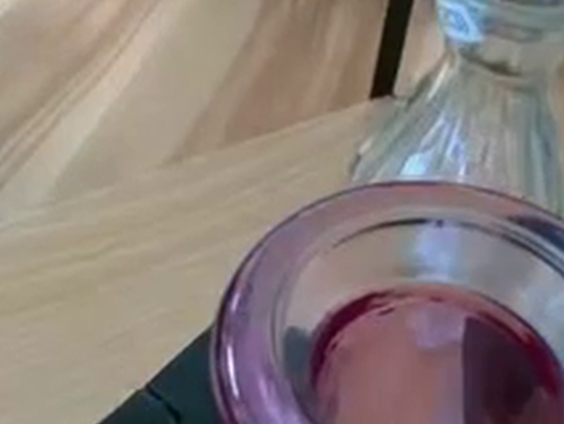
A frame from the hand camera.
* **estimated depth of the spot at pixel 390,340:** 7.4 centimetres
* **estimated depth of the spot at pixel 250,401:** 6.6 centimetres
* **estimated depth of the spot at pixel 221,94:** 38.5 centimetres
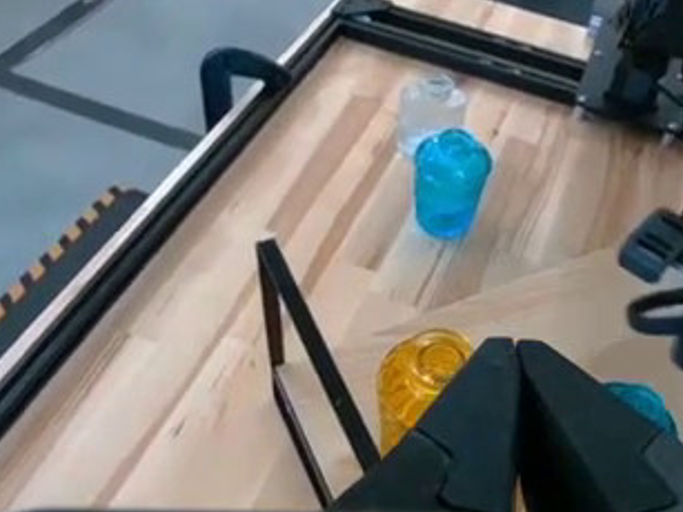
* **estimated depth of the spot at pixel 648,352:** 54.7 centimetres
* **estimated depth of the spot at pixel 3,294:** 172.6 centimetres
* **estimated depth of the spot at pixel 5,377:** 56.5 centimetres
